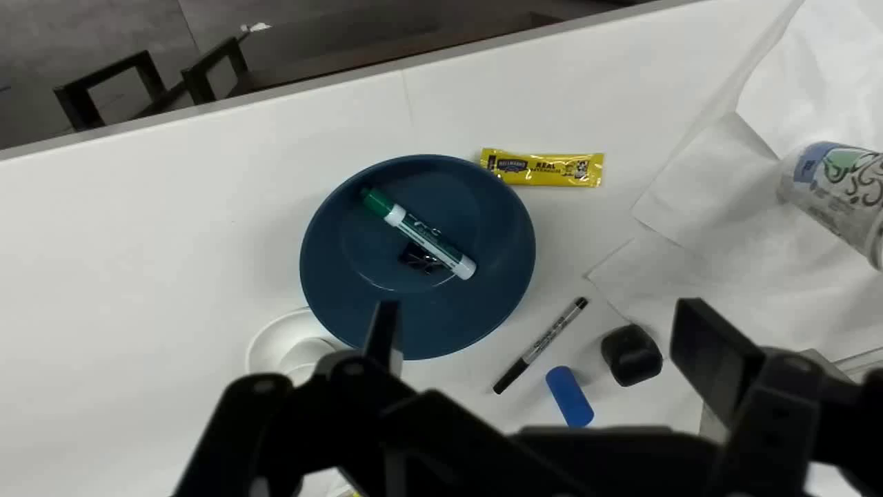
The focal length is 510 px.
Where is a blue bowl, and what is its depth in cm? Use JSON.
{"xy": [448, 310], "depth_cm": 43.9}
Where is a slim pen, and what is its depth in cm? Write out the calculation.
Position in the image: (541, 346)
Endpoints: (494, 392), (585, 297)
Size in the image = sqrt((585 - 494)^2 + (392 - 297)^2) = 132 px
Real size ≈ 13.8 cm
Depth = focal length * real size / size in the image = 510 * 13.8 / 132 = 53.3 cm
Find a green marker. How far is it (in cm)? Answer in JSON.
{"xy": [428, 237], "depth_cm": 41.6}
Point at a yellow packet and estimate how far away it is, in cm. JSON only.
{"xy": [552, 170], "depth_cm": 42.2}
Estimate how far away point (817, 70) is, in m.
0.430
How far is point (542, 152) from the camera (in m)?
0.419
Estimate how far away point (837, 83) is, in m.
0.439
